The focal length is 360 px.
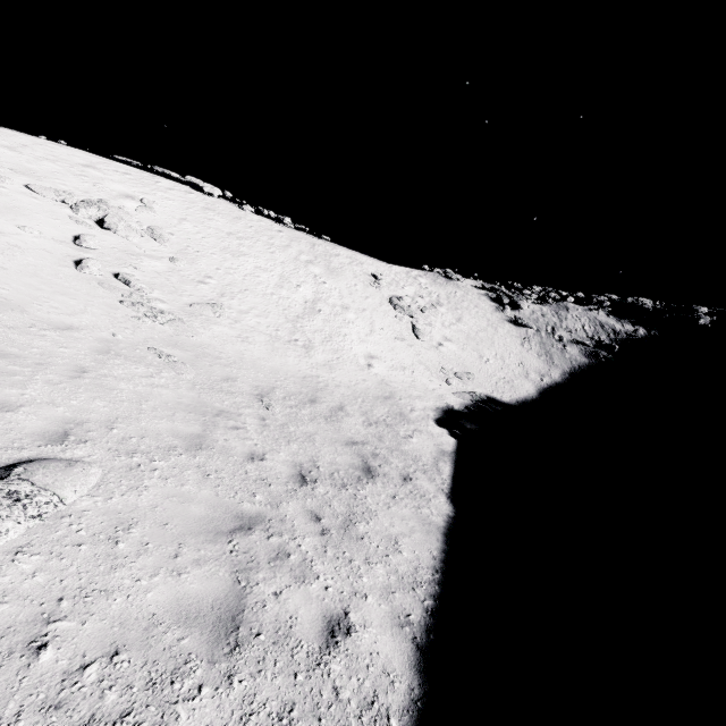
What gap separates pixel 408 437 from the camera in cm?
1337

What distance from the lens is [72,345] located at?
8719 millimetres

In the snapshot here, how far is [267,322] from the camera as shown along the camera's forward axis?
18.1 metres

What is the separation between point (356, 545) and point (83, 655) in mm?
3768

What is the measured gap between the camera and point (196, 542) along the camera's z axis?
4.56 m

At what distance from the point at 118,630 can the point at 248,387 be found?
28.2ft

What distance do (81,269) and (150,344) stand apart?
16.1ft

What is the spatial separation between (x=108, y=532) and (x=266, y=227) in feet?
94.5

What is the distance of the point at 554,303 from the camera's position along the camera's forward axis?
3775cm

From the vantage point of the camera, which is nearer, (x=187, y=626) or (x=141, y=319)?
(x=187, y=626)

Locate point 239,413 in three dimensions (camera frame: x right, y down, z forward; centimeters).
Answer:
(-326, 134, 960)

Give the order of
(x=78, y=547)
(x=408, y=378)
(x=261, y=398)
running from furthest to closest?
1. (x=408, y=378)
2. (x=261, y=398)
3. (x=78, y=547)

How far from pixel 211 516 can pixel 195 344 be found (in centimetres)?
842

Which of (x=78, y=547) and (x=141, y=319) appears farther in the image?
(x=141, y=319)

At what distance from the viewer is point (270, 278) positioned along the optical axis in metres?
22.8

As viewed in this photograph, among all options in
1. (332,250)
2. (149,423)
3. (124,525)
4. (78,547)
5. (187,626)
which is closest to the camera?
(187,626)

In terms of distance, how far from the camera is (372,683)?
3521 mm

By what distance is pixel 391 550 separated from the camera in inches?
239

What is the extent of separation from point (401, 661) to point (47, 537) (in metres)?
3.95

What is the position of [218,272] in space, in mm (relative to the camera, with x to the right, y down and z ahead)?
(-7882, -4914, 19781)

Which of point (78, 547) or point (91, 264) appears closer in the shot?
point (78, 547)

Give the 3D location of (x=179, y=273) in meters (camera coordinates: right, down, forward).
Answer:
(-8.67, -4.21, 17.17)

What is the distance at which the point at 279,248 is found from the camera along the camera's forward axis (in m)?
27.5
